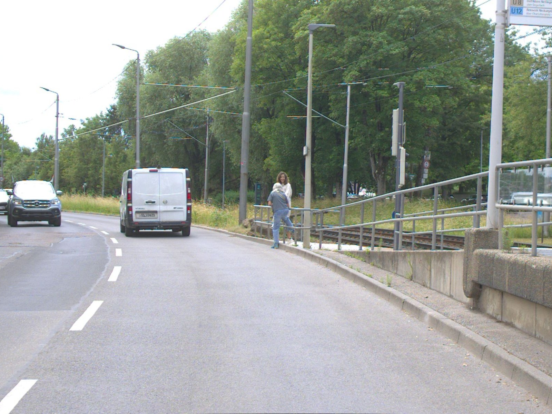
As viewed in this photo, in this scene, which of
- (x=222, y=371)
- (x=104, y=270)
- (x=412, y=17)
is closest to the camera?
(x=222, y=371)

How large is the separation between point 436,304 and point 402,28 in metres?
55.1

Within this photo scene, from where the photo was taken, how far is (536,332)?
10555mm

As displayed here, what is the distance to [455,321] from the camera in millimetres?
12187

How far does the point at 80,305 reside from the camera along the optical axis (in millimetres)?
14822

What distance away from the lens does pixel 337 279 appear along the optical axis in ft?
62.6

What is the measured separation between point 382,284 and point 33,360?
7493mm

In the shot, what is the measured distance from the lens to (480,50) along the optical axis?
7132 centimetres

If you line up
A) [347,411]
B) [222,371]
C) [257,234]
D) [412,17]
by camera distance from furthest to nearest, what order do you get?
[412,17] > [257,234] > [222,371] > [347,411]

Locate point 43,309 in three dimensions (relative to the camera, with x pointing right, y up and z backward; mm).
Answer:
(-2824, -1242, -14419)

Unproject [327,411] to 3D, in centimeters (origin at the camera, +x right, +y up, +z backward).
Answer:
(35, -139, -814)

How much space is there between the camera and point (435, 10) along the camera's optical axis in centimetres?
6921

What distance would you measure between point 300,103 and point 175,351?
226ft

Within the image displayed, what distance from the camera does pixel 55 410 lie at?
8.07 metres

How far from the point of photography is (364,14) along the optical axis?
69.3 meters

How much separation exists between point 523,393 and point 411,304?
18.0 ft

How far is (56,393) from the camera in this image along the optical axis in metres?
8.63

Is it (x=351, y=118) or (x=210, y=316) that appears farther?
(x=351, y=118)

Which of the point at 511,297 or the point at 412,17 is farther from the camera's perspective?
the point at 412,17

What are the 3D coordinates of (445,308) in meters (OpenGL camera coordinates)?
(1.92, -1.14, -13.31)

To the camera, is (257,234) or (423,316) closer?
(423,316)

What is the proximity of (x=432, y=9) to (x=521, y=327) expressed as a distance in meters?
57.4

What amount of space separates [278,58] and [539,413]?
69.5 meters
